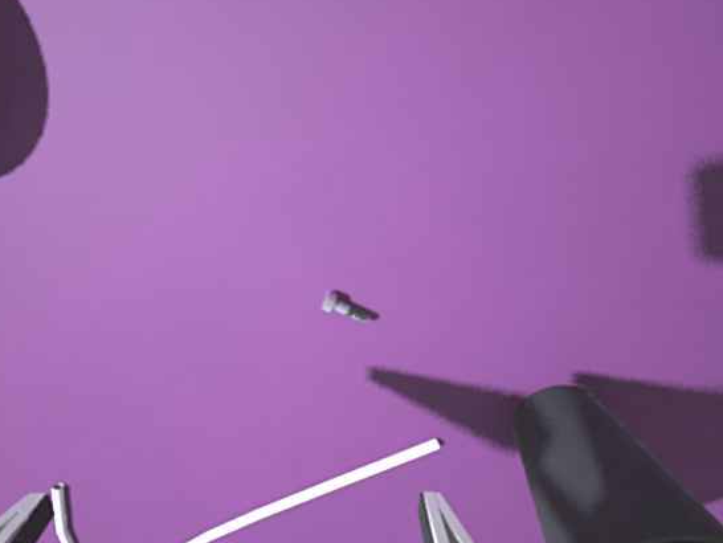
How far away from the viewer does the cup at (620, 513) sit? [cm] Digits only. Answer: 15.3
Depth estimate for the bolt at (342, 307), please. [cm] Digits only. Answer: 19.9
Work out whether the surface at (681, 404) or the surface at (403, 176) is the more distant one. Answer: surface at (681, 404)
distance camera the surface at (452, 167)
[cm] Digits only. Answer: 18.2
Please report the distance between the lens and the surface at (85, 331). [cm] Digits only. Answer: 21.1
